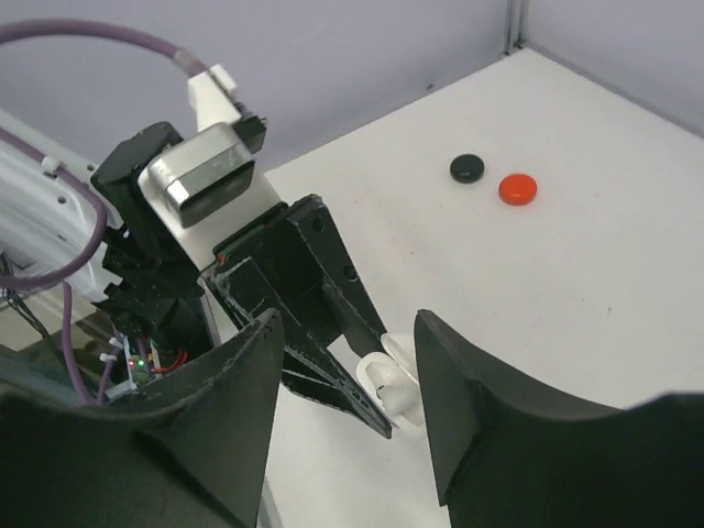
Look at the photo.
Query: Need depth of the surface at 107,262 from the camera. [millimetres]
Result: Approx. 344 mm
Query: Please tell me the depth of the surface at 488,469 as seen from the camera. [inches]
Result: Approx. 2.8 in
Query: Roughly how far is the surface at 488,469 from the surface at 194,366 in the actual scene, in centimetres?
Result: Approx. 6.2 cm
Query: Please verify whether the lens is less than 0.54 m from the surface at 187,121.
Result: No
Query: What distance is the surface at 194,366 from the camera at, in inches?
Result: Approx. 3.7 in
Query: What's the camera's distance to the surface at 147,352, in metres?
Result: Approx. 0.567 m
